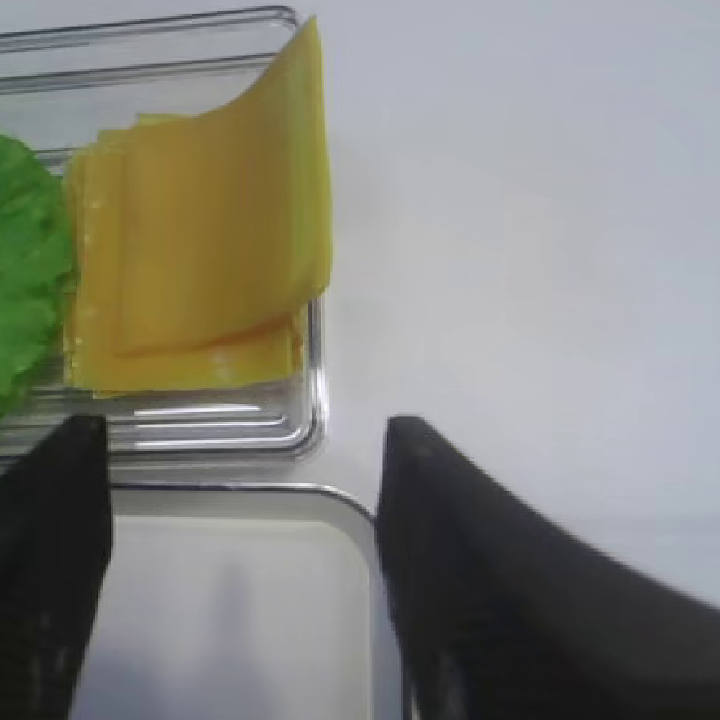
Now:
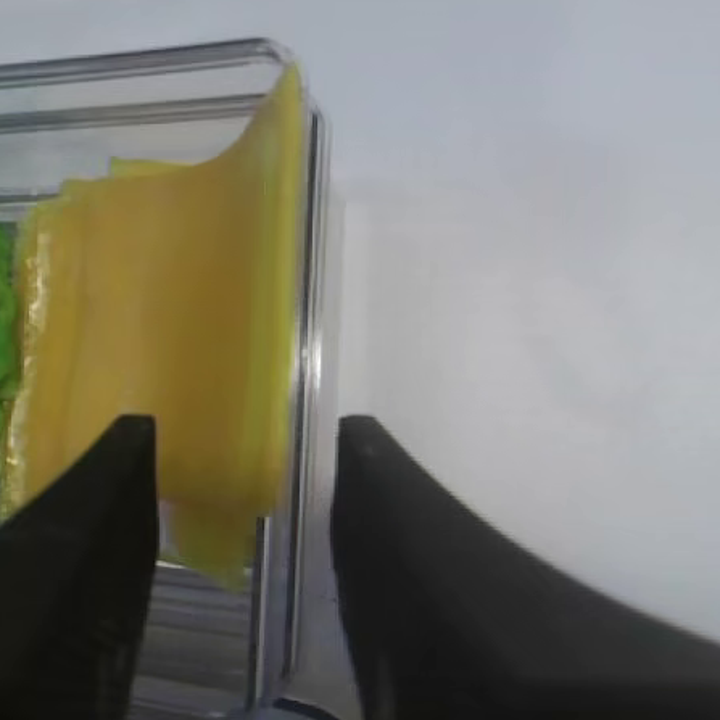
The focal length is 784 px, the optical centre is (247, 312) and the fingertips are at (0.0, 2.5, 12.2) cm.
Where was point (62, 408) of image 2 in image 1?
[118, 296]
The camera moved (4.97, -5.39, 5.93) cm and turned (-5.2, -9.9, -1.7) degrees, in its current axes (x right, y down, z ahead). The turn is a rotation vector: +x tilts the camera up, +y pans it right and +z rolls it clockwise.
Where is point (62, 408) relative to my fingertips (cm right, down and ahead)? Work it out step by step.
Match in image 1: (118, 296)
Lens distortion: small
Without the rotation = (118, 296) rotated by (5.2, 9.9, 1.7) degrees = (256, 223)
Shift in x = 256 - 62 = 194 px
Pixels from centre = 256 - 247 = 9 px
Depth = (focal length * move right - pixels from centre * move ahead) / shift = (784 * 4.97 - 9 * 5.93) / 194 = (3896.48 - 53.37) / 194 = 3843.11 / 194 = 19.8 cm
Right of the camera = (x - centre x) * depth / focal length = (62 - 247) * 19.8 / 784 = -4.7 cm
Down from the camera = (y - centre y) * depth / focal length = (408 - 312) * 19.8 / 784 = 2.4 cm
From the fingertips = (right, down, depth) - fingertips = (-4.7, 2.4, 19.8) - (0.0, 2.5, 12.2) = (-4.7, -0.1, 7.6) cm
Between the fingers? no
